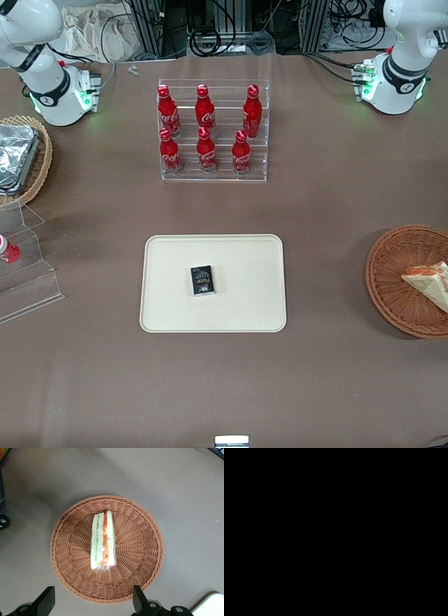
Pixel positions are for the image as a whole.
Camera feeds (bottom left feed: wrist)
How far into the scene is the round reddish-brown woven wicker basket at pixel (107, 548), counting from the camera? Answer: 0.287 m
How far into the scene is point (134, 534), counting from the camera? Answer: 0.378 m
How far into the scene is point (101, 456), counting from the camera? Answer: 0.357 m
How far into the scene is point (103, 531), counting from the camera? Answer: 0.307 m
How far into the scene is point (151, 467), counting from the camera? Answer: 0.363 m
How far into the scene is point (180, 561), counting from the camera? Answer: 0.411 m
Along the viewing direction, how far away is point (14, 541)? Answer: 0.395 m
